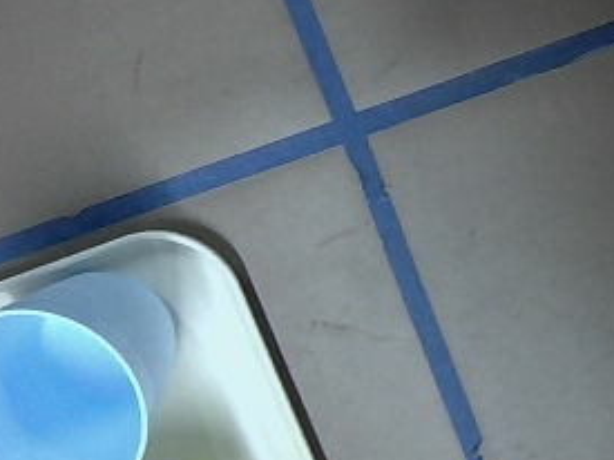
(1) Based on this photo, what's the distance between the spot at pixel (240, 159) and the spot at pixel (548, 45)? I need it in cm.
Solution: 13.2
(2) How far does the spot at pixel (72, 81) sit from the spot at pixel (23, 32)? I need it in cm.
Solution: 2.6
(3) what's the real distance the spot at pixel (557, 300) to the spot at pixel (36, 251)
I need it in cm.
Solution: 21.5
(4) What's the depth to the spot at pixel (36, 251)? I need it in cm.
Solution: 44.4
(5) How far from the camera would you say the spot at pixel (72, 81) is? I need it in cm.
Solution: 42.5
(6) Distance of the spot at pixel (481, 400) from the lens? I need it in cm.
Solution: 43.8
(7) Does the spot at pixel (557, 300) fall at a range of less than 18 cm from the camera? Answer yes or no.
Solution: No.
